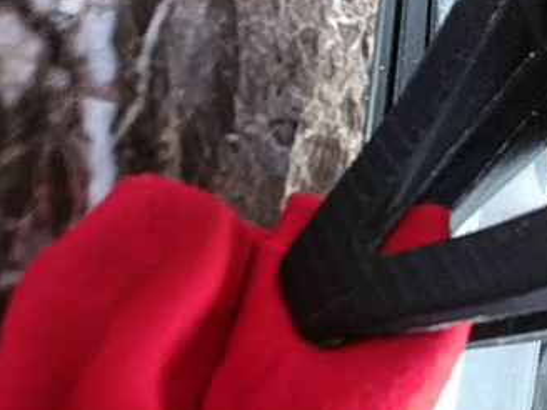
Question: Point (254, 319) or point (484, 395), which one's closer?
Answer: Point (254, 319).

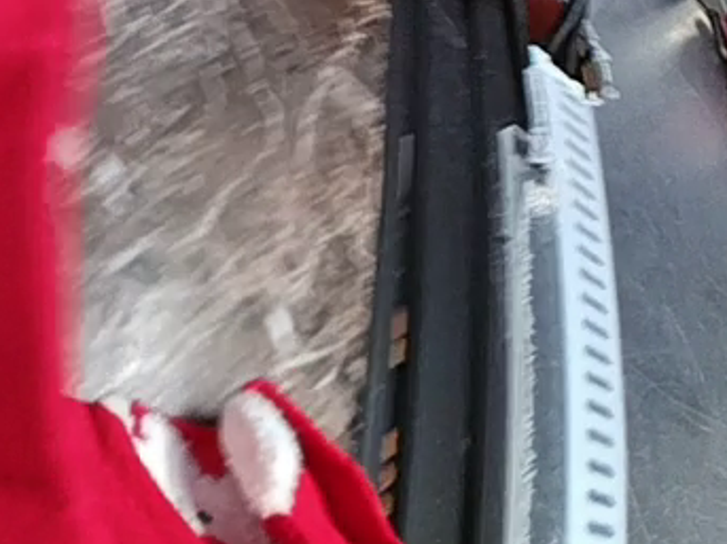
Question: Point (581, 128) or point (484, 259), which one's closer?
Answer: Point (484, 259).

